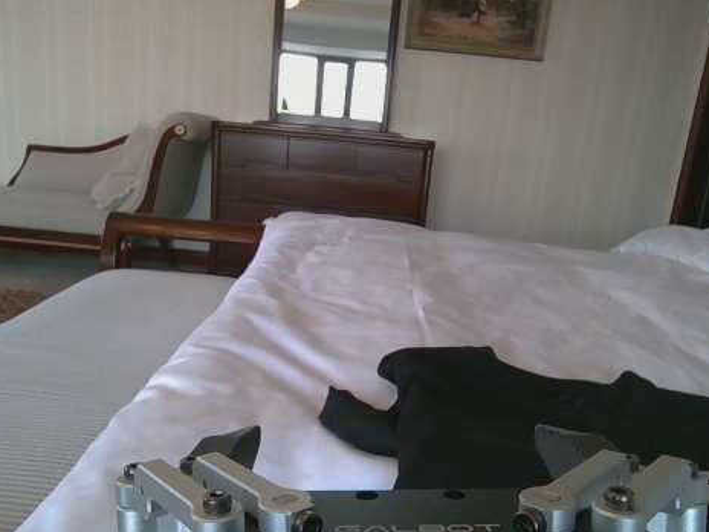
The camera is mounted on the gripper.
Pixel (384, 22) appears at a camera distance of 3.44 m.
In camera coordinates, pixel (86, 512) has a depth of 0.37 m.
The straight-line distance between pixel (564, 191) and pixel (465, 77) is 0.91 m.
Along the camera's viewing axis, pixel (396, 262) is 1.16 m out.
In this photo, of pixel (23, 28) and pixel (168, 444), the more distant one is pixel (23, 28).
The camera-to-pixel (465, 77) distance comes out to 3.53 m.
